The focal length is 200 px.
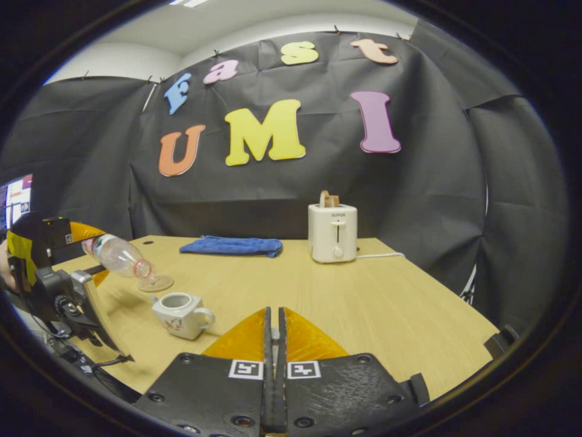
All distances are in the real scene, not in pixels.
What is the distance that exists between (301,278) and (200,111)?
1.039m

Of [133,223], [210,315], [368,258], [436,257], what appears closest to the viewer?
[210,315]

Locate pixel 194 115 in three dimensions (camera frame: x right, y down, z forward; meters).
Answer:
(-0.511, -0.647, 0.816)

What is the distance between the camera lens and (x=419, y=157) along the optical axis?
21.97 inches

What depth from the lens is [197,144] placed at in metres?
0.814

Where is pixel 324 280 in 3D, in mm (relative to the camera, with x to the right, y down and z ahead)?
(76, 154, 399)

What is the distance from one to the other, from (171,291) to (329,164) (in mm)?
660

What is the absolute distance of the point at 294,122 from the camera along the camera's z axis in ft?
2.277

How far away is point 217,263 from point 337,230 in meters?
0.350

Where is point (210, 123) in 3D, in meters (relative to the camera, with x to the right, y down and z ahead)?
(-0.394, -0.545, 0.794)

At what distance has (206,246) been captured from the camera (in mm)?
613

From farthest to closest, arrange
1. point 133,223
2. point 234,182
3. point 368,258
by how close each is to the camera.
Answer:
1. point 133,223
2. point 234,182
3. point 368,258

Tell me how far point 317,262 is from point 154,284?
425 millimetres

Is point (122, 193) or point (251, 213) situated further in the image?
point (122, 193)

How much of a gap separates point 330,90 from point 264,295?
865mm

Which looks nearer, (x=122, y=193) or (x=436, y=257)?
(x=436, y=257)

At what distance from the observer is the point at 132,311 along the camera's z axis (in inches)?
8.51

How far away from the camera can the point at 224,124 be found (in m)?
0.776

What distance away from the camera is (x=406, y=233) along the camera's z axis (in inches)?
24.79

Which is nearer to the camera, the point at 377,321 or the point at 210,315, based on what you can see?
the point at 210,315

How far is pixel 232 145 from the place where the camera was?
2.548ft

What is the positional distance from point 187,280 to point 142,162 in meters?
0.989

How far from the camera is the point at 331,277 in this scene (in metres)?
0.415
